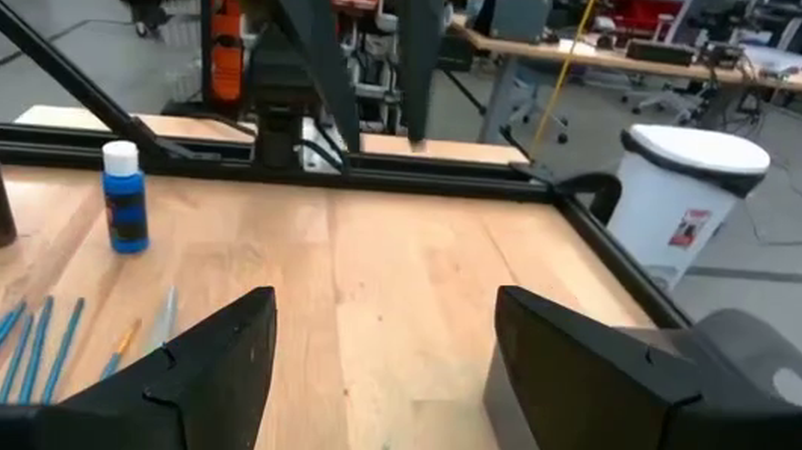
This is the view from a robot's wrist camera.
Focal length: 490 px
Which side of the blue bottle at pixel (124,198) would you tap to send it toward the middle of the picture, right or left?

left

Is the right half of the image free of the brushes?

yes

